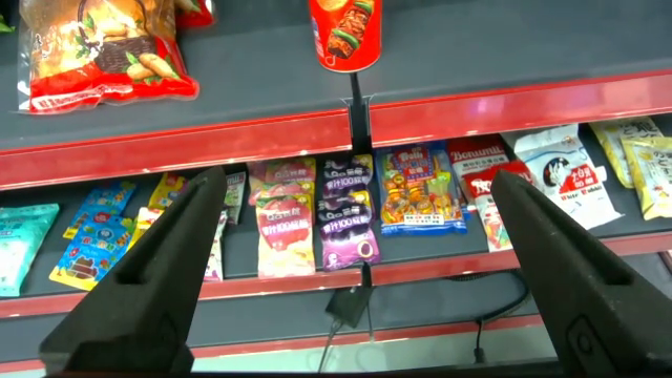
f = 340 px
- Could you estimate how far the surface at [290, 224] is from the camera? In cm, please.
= 68.9
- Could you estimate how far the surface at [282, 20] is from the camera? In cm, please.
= 39.9
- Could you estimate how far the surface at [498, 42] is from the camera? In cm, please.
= 33.8
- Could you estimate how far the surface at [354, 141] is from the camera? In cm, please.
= 33.2
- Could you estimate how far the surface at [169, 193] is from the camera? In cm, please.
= 78.4
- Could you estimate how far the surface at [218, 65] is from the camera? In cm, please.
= 36.5
